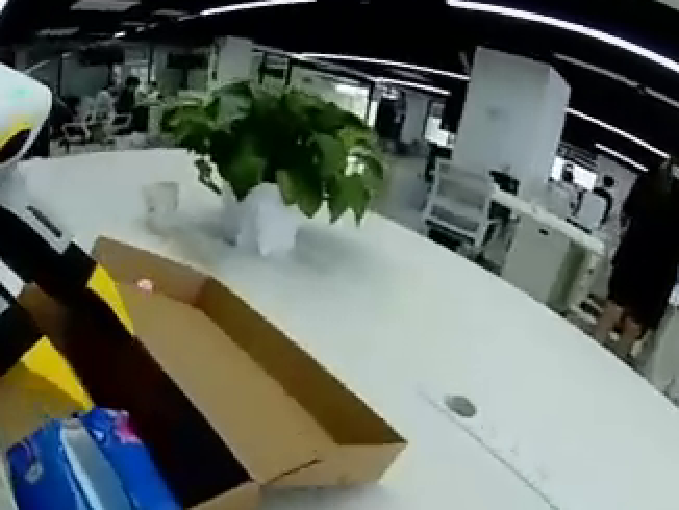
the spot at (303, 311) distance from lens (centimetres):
59
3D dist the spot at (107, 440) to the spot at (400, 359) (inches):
15
